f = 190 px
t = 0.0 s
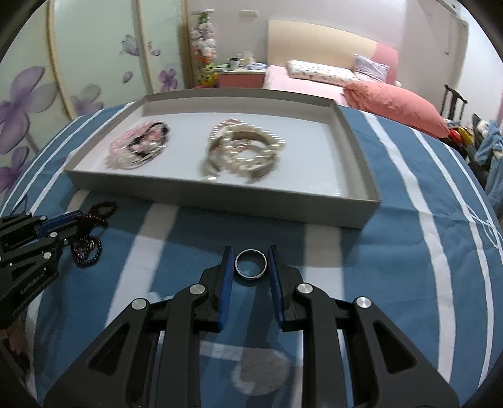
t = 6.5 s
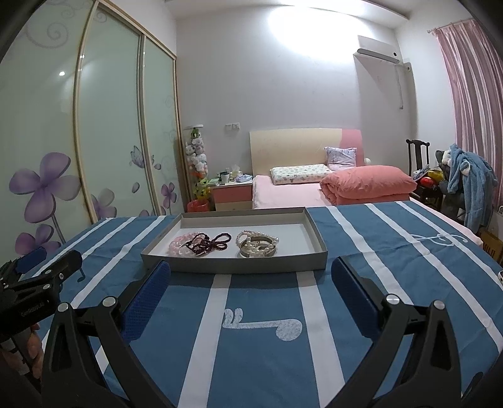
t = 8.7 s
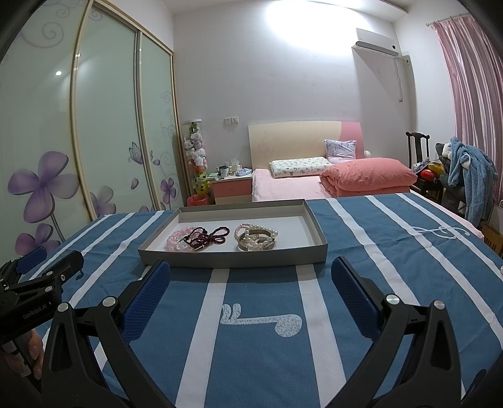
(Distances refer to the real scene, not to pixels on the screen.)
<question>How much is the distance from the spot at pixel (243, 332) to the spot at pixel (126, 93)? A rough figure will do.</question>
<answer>177 centimeters</answer>
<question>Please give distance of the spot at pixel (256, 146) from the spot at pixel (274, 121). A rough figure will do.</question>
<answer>39 centimeters</answer>
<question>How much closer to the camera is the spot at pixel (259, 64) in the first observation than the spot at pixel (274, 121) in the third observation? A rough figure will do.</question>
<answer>59 centimeters</answer>
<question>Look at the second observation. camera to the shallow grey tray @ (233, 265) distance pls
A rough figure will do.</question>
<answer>29 centimeters</answer>
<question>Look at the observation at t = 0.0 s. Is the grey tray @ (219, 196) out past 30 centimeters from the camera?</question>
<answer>no</answer>
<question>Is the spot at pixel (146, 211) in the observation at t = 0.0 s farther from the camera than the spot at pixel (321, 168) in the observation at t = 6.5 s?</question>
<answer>no</answer>
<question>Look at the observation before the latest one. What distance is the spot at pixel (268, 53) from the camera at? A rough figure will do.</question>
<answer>193 centimeters</answer>
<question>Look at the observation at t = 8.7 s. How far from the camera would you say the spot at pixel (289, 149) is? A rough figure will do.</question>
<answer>224 centimeters</answer>
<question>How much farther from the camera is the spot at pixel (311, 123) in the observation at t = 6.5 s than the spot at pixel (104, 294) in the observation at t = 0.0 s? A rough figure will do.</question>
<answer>210 centimeters</answer>
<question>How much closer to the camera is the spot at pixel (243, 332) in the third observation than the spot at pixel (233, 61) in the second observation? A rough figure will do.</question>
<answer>180 centimeters</answer>
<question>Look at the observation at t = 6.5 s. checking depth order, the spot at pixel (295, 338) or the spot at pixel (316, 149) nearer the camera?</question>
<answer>the spot at pixel (295, 338)</answer>
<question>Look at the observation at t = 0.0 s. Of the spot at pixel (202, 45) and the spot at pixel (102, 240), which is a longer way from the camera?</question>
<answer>the spot at pixel (202, 45)</answer>
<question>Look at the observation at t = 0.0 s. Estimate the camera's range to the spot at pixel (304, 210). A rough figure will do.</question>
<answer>13 centimeters</answer>
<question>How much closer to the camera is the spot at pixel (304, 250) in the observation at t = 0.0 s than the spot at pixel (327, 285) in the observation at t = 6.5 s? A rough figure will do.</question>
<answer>12 centimeters</answer>
